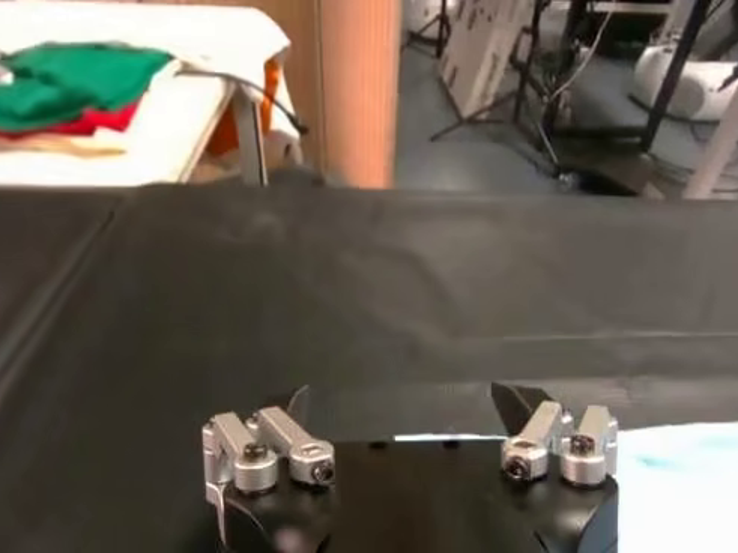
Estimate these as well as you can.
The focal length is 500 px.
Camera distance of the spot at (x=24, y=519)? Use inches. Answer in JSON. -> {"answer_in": 9.4}
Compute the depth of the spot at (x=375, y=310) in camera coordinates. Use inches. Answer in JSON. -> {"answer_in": 14.4}
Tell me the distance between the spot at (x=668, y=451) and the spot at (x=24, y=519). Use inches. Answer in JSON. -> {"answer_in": 12.9}
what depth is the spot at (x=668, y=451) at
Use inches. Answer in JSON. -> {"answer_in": 10.2}
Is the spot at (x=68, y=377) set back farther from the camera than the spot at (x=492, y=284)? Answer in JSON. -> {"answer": false}
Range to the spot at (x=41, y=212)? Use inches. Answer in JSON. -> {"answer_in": 19.1}
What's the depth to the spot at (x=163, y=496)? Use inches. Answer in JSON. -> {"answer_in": 9.7}
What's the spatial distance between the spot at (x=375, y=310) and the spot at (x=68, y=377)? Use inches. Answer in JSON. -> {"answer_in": 8.0}
